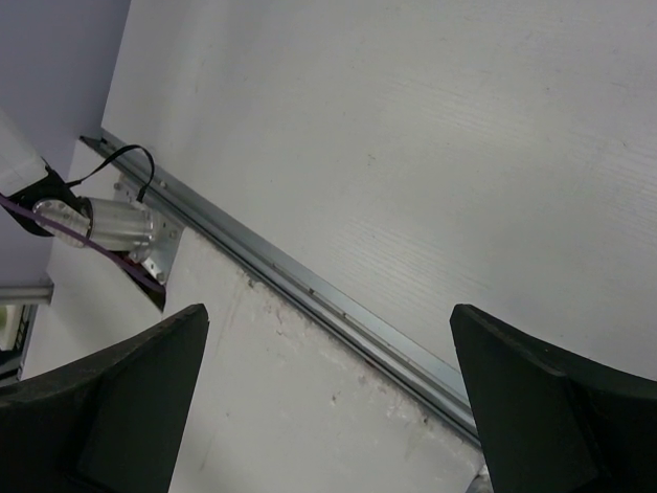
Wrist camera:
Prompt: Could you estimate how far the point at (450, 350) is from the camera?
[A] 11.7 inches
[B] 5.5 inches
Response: A

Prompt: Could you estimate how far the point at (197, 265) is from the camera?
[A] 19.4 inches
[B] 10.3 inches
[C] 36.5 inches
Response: A

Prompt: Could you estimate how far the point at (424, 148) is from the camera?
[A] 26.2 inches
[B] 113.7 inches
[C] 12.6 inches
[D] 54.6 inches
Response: C

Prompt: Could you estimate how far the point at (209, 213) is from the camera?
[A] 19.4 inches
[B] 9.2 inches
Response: A

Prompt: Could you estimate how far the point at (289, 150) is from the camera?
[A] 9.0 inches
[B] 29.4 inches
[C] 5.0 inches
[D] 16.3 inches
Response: D

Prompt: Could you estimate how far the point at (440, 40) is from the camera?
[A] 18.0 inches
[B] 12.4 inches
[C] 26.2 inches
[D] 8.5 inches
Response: B

